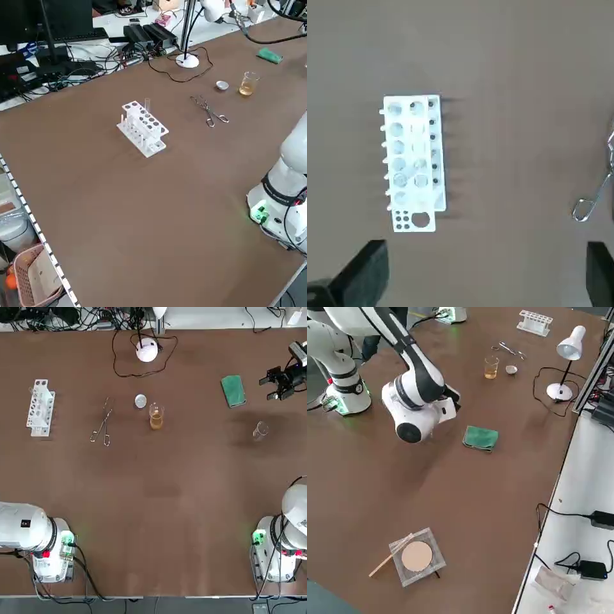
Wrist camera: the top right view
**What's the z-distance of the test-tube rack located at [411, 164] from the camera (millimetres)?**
I'd estimate 562 millimetres.

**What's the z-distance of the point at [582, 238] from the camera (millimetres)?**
I'd estimate 641 millimetres.

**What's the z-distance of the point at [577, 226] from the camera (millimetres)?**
I'd estimate 638 millimetres.

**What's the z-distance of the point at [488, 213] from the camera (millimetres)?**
I'd estimate 657 millimetres.

